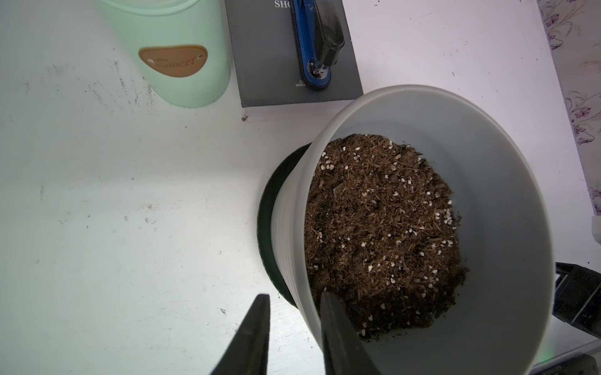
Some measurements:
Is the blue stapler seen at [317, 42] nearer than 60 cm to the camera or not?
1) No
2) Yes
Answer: 2)
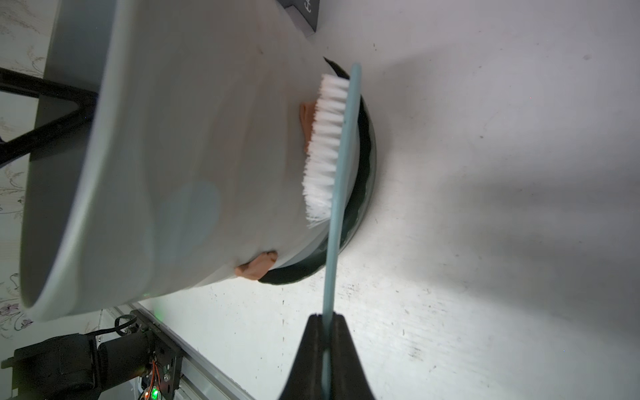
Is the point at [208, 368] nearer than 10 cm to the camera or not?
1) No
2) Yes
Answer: 1)
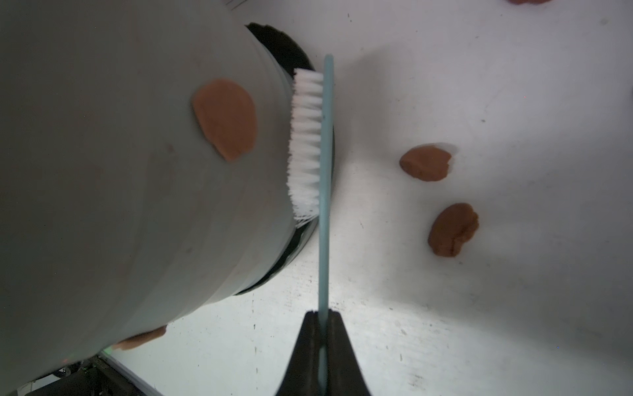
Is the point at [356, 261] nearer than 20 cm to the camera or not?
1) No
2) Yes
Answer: 2)
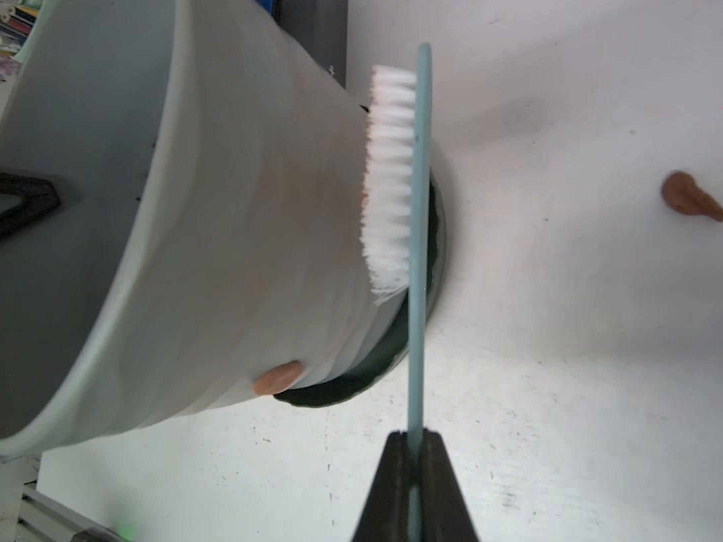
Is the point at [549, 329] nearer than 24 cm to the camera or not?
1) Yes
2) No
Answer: 1)
